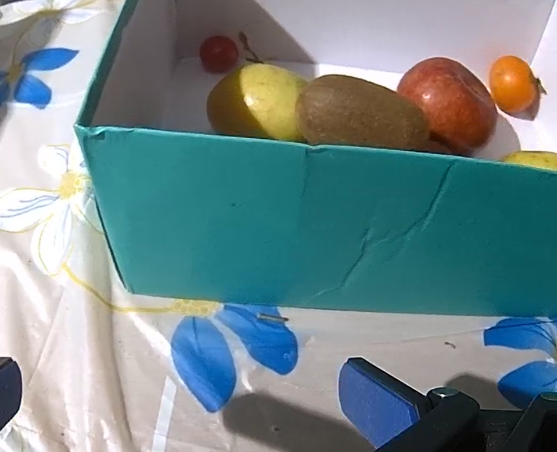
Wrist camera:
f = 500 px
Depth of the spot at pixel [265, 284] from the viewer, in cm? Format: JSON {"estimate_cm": 22.6}
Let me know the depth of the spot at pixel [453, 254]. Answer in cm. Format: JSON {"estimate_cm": 20.2}
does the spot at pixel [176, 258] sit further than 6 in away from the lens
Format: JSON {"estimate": true}
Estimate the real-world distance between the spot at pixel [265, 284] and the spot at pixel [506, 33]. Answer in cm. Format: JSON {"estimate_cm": 27.5}
